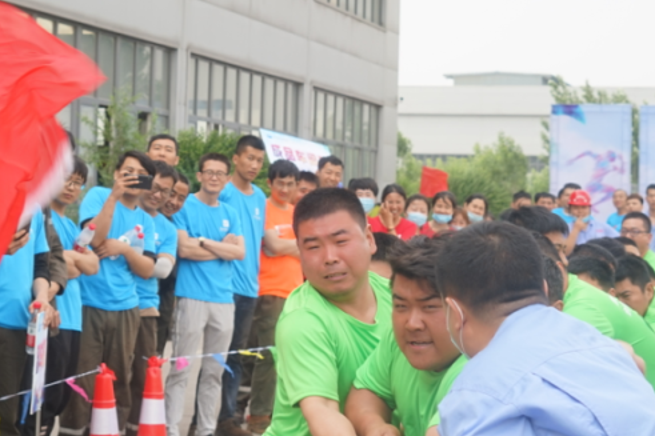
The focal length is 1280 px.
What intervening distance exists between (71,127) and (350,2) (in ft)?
46.2

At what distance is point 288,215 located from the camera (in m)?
11.0

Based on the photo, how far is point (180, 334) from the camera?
382 inches

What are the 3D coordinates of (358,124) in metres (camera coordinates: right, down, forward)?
(0.82, -2.51, 34.42)

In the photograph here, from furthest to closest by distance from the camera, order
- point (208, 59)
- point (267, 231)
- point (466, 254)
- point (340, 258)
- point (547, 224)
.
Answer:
1. point (208, 59)
2. point (267, 231)
3. point (547, 224)
4. point (340, 258)
5. point (466, 254)

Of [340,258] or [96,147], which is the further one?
[96,147]

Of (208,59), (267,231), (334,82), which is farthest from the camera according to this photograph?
(334,82)

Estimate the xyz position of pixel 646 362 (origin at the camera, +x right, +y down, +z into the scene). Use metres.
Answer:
(1.50, 0.67, 6.16)

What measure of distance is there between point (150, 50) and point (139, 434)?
15926 millimetres

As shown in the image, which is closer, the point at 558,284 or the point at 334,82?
the point at 558,284

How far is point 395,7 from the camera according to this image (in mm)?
36322

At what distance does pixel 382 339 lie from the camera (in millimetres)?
4244

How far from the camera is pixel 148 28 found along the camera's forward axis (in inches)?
914

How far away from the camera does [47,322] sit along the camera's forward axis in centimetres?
708

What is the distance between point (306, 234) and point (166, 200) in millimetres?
5121

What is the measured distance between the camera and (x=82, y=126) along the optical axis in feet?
69.4

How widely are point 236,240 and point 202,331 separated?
2.48 feet

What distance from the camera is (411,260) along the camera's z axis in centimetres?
380

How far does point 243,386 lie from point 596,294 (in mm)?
5594

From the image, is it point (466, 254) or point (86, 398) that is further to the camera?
point (86, 398)

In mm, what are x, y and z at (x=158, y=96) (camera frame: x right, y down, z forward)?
(-3190, -2285, 23945)

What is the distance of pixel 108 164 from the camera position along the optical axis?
19926mm

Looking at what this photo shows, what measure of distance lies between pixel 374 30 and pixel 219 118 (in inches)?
387
